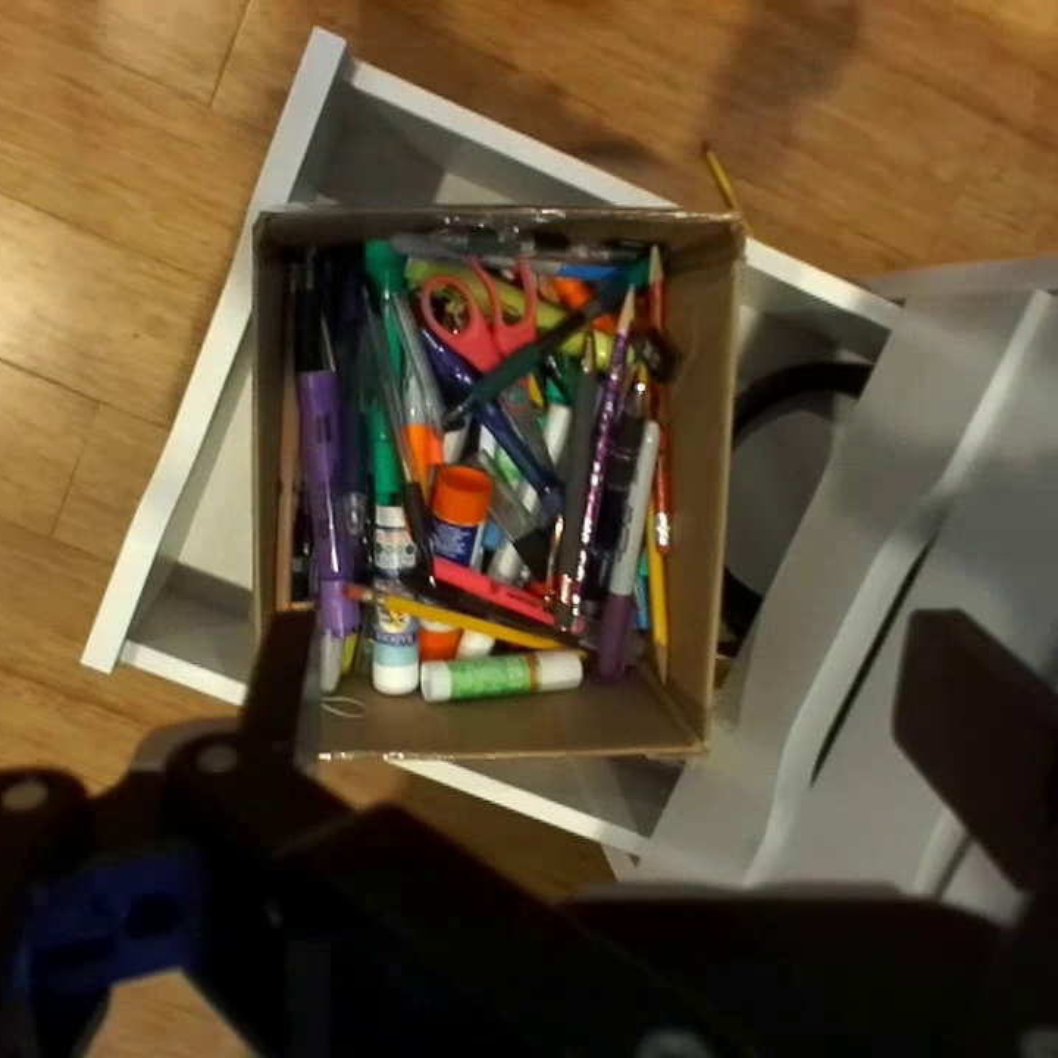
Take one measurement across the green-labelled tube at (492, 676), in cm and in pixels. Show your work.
Physical span: about 8.2 cm
Edges: (421, 683), (582, 669)
Span in pixels = sqrt((582 - 421)^2 + (683 - 669)^2) = 162 px
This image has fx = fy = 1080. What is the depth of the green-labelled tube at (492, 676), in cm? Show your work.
Distance = focal length * physical span / span in pixels = 1080 * 8.2 / 162 = 54.7 cm
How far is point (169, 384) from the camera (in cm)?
99.4
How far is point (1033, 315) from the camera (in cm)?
42.3
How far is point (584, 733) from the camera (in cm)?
49.8
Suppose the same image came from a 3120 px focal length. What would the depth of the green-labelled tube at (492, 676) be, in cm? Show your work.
Distance = focal length * physical span / span in pixels = 3120 * 8.2 / 162 = 157.9 cm
